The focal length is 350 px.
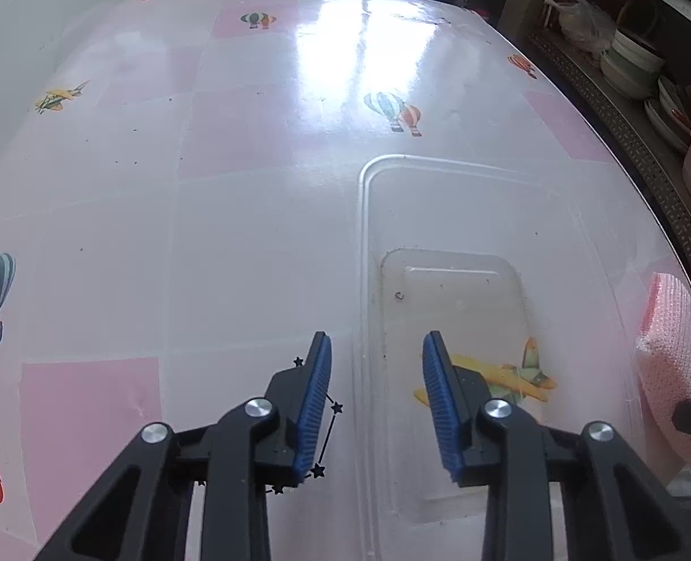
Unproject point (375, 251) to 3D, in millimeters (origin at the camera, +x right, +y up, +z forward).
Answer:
(14, 14, 163)

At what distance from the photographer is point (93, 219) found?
15.6 cm

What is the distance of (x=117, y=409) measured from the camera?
11.7 centimetres

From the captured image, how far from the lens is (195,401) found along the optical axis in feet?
0.41

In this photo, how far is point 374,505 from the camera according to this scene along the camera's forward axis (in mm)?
112

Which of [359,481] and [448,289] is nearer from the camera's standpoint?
[359,481]

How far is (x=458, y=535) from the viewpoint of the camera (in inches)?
4.17

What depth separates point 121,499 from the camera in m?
0.05

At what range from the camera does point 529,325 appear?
0.497ft

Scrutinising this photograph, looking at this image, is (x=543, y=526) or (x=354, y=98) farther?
(x=354, y=98)

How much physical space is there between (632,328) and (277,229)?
0.21 meters

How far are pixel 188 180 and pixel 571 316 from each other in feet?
0.73

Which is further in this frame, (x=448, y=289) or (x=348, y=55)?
(x=348, y=55)

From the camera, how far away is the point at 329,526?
4.20 inches

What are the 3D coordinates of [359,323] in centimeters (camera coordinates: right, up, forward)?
(0.6, -1.8, 14.6)

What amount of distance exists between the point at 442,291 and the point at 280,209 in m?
0.09

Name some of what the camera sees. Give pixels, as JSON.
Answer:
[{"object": "white wall", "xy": [4, 21]}, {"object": "clear plastic tray", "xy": [485, 332]}]

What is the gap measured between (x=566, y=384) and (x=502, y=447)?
0.10 meters
